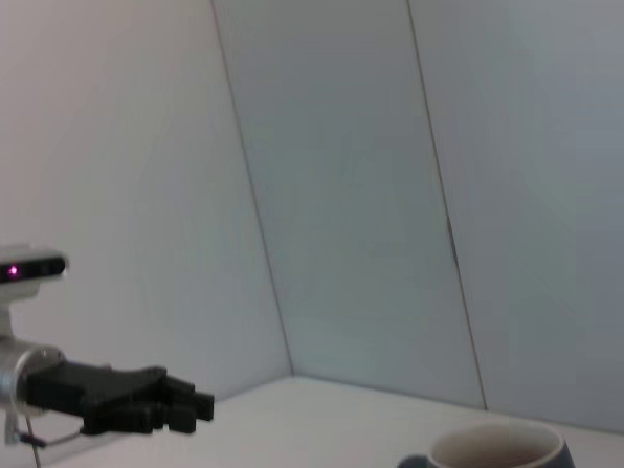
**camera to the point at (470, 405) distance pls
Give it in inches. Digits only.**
27.5

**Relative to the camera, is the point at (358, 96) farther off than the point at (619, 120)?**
Yes

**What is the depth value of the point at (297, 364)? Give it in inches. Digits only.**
38.8

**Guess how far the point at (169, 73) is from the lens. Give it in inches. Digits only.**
37.5

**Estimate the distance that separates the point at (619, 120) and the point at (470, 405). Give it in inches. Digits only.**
13.5

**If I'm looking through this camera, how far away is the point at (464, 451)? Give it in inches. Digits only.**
16.0

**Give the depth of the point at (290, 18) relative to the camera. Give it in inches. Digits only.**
33.4

